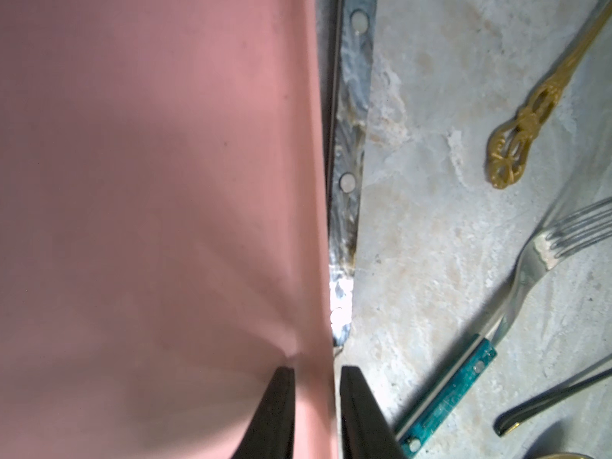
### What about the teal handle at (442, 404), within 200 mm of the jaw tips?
yes

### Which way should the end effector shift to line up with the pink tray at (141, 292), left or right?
I'm going with left.

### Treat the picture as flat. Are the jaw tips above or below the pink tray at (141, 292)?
In the picture, the jaw tips are below the pink tray at (141, 292).

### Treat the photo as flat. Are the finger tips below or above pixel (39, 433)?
In the photo, the finger tips are above pixel (39, 433).

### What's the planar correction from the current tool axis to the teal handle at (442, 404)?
It's 64 mm to the right and 45 mm down.

